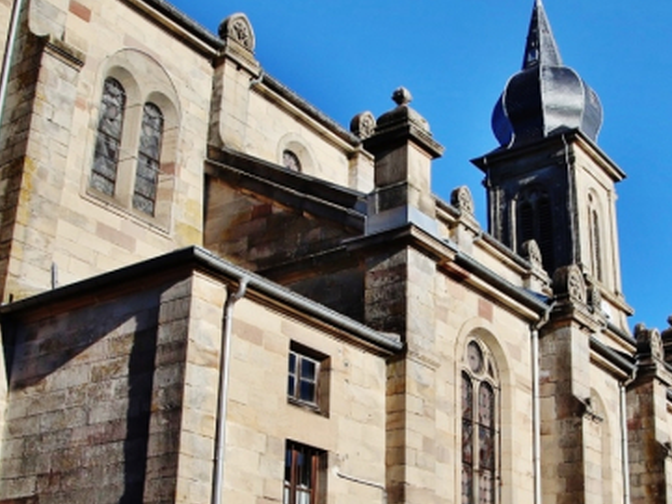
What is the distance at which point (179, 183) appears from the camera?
18498 millimetres

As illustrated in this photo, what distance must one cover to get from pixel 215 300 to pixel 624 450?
14.1 m

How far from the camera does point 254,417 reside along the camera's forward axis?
1320 centimetres

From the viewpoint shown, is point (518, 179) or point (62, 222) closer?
point (62, 222)

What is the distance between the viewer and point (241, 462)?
12788 millimetres

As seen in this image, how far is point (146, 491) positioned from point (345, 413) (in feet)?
11.5

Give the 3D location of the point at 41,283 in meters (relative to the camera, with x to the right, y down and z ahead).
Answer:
(-3.95, 0.44, 15.07)

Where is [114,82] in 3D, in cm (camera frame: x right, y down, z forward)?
(-359, -275, 1827)

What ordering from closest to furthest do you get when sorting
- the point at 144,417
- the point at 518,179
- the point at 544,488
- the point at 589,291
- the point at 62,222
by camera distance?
the point at 144,417, the point at 62,222, the point at 544,488, the point at 589,291, the point at 518,179

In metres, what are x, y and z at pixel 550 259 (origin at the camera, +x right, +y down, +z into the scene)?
(7.92, 0.27, 39.99)

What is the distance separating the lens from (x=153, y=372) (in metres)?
12.8

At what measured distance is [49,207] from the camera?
1552 centimetres

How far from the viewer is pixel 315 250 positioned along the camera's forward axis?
17.4 metres

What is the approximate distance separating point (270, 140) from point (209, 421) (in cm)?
1044

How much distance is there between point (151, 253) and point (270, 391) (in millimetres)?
4694

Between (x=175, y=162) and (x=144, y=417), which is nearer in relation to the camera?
(x=144, y=417)

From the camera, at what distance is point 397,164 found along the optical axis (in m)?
17.1

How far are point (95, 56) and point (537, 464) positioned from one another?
10.2 metres

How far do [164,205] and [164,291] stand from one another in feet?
17.5

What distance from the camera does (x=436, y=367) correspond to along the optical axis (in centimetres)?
1640

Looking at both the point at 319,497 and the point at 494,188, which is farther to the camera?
the point at 494,188

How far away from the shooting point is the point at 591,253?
39.9m

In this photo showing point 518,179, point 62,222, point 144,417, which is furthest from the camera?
point 518,179
